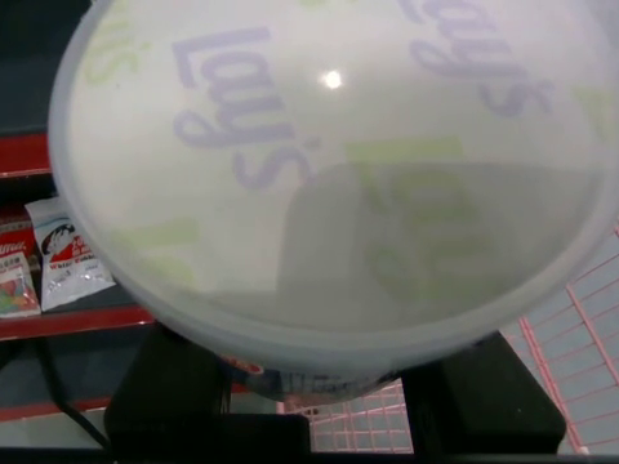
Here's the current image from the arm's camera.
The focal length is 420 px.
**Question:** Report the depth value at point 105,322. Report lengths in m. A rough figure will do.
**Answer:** approximately 0.75 m

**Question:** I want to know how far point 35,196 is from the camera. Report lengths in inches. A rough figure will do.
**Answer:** approximately 34 in

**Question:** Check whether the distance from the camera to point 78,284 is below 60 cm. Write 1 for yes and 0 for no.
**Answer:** 0

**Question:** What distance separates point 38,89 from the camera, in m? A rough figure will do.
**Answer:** approximately 0.44 m

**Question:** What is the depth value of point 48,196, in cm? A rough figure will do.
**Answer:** approximately 87 cm

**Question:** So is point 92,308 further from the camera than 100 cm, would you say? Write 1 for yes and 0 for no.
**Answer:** 0

